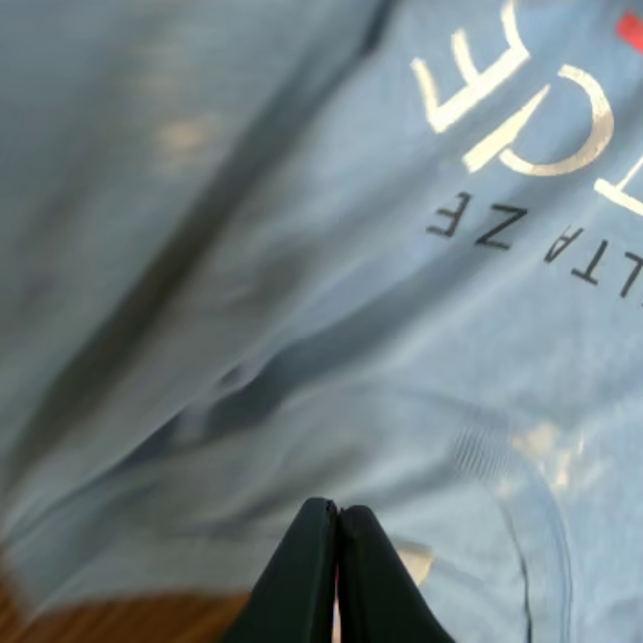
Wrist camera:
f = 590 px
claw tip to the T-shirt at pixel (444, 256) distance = 10.6 centimetres
